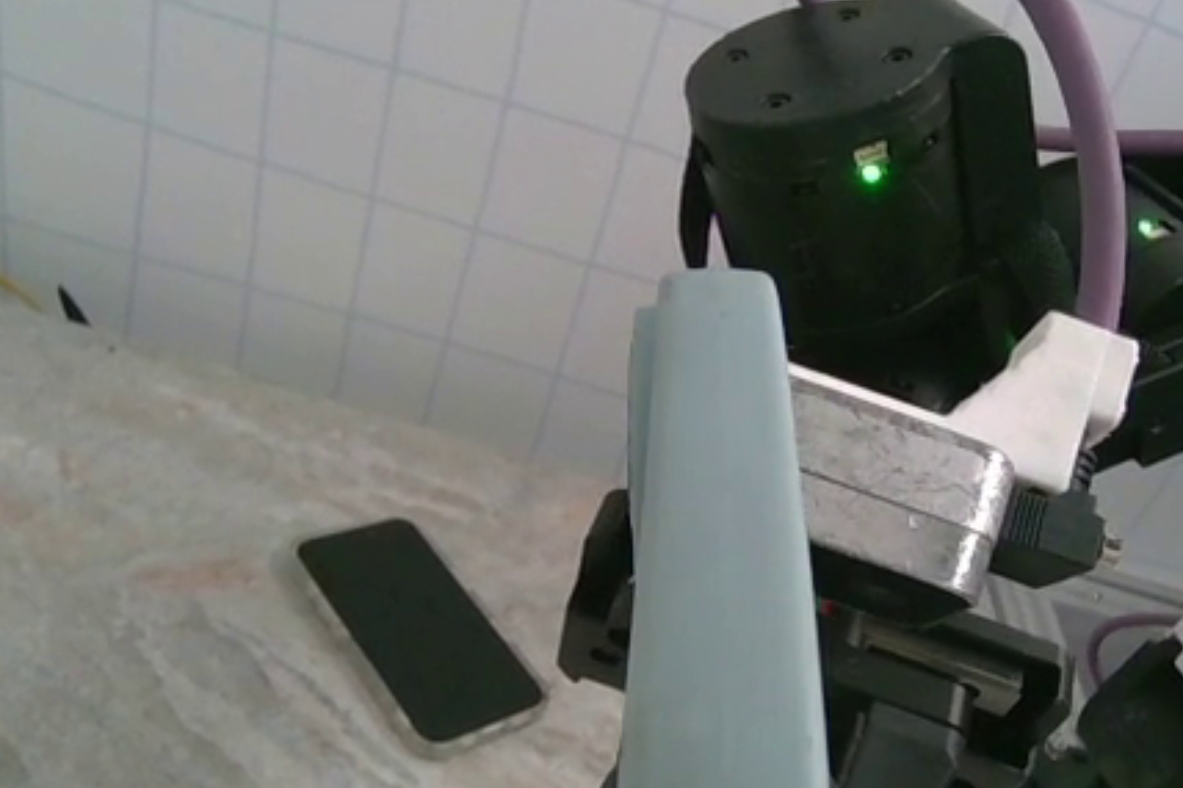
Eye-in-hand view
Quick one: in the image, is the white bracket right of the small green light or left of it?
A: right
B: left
A
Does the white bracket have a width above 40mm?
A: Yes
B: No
B
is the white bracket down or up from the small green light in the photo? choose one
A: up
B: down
B
